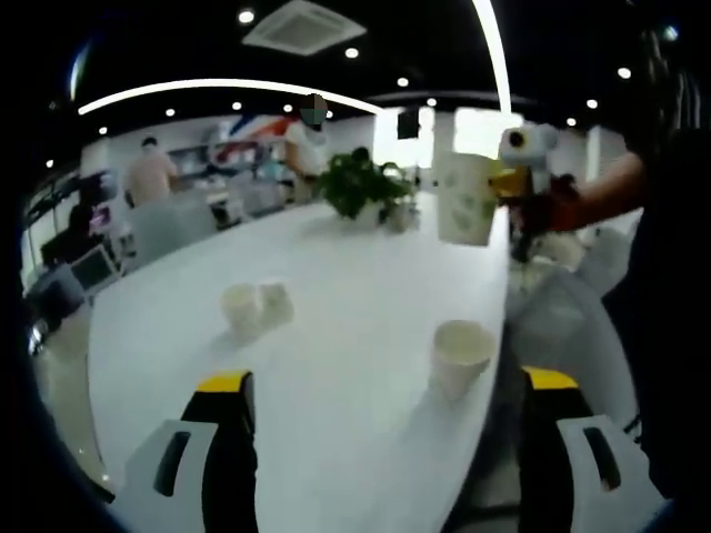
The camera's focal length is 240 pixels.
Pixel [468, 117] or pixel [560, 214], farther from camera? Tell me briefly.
Farther: pixel [468, 117]

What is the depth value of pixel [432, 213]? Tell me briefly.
Close to 1253 mm.

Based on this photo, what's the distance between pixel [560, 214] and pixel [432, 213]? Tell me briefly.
Looks like 1030 mm.

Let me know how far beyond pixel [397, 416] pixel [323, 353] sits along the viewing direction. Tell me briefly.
97 mm.

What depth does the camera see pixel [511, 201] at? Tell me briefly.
The camera is 275 mm from pixel [511, 201].

